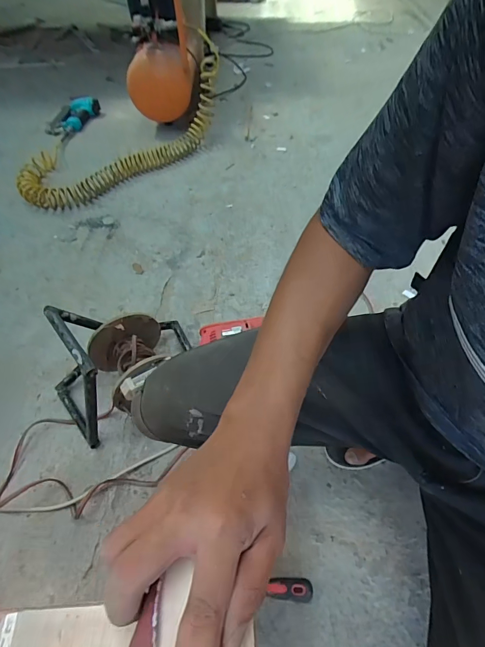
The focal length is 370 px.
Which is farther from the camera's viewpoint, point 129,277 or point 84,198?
point 84,198

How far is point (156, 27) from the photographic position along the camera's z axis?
114.8cm

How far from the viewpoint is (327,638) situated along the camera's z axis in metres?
0.54

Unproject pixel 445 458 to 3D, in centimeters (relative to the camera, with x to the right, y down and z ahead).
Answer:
(22.4, 14.9, 40.6)

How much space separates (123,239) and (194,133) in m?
0.53

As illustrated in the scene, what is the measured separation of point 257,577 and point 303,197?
1149mm

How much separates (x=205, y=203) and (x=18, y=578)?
3.284ft

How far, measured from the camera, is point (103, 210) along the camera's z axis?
3.776 ft

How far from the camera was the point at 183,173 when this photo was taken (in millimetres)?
1242

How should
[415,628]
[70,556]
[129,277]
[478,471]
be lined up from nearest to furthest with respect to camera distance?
[478,471] < [415,628] < [70,556] < [129,277]

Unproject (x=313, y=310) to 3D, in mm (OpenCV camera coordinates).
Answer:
(63, -11, 326)

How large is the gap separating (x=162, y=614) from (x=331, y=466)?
1.747 feet

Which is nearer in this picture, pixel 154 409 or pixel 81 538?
pixel 154 409

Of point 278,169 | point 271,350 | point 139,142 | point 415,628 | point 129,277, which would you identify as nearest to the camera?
point 271,350

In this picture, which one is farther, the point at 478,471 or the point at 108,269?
the point at 108,269

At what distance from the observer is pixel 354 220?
0.32 meters

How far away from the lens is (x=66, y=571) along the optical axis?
597mm

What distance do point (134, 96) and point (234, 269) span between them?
2.643ft

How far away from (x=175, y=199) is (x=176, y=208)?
0.151 ft

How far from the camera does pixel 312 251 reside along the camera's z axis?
0.35m

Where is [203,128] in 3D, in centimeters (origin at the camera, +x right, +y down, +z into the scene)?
(-14.2, -70.7, 133.9)

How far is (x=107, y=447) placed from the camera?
0.71m

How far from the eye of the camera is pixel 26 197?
1.14 metres
